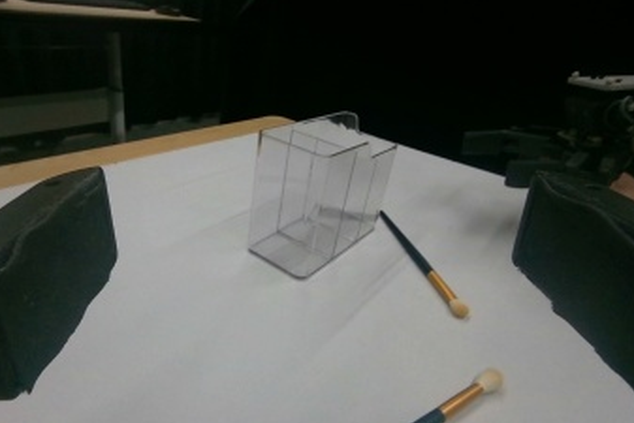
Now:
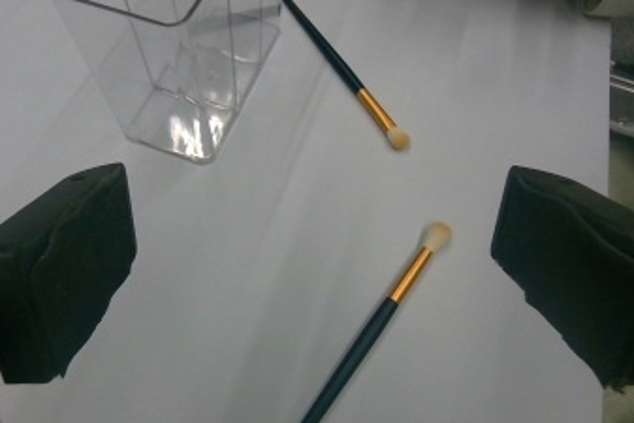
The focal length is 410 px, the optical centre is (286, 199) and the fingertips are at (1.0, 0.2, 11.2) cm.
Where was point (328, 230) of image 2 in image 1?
[387, 349]
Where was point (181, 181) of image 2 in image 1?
[277, 285]
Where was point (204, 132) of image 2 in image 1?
[304, 263]
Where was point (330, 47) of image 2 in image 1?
[410, 245]
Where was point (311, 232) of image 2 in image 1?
[372, 346]
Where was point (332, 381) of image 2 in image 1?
out of view
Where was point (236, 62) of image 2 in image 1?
[339, 236]
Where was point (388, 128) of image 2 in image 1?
[451, 299]
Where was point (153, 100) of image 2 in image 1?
[274, 237]
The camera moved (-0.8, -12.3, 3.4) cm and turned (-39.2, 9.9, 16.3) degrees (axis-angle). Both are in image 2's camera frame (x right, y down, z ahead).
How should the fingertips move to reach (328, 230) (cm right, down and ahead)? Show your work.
Match in image 1: (387, 349)
Lens distortion: small
Without the rotation = (387, 349) rotated by (39.2, -9.9, -16.3) degrees = (309, 36)
Parallax in y = 36 - 230 = -194 px
Pixels from centre = 36 - 199 = -163 px
Depth = (focal length · move down - pixels from centre · move ahead) / parallax = (410 · (-12.3) - (-163) · 3.4) / (-194) = (-5043 - (-554.2)) / (-194) = -4488.8 / (-194) = 23.1 cm
Right of the camera = (x - centre x) · depth / focal length = (328 - 286) · 23.1 / 410 = 2.4 cm
Down from the camera = (y - centre y) · depth / focal length = (230 - 199) · 23.1 / 410 = 1.7 cm
Offset = (right, down, depth) - fingertips = (2.4, 1.7, 23.1) - (1.0, 0.2, 11.2) = (1.4, 1.5, 11.9) cm
Is that point where the fingertips would close? no
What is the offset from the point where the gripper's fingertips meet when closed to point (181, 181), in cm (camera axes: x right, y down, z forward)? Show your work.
Match in image 1: (277, 285)
Lens distortion: small
Without the rotation = (277, 285) rotated by (39.2, -9.9, -16.3) degrees = (182, 0)
Parallax in y = 0 - 181 = -181 px
Pixels from centre = 0 - 199 = -199 px
Depth = (focal length · move down - pixels from centre · move ahead) / parallax = (410 · (-12.3) - (-199) · 3.4) / (-181) = (-5043 - (-676.6)) / (-181) = -4366.4 / (-181) = 24.1 cm
Right of the camera = (x - centre x) · depth / focal length = (181 - 286) · 24.1 / 410 = -6.2 cm
Down from the camera = (y - centre y) · depth / focal length = (181 - 199) · 24.1 / 410 = -1.1 cm
Offset = (right, down, depth) - fingertips = (-6.2, -1.1, 24.1) - (1.0, 0.2, 11.2) = (-7.2, -1.3, 12.9) cm
Is that point where the fingertips would close? no
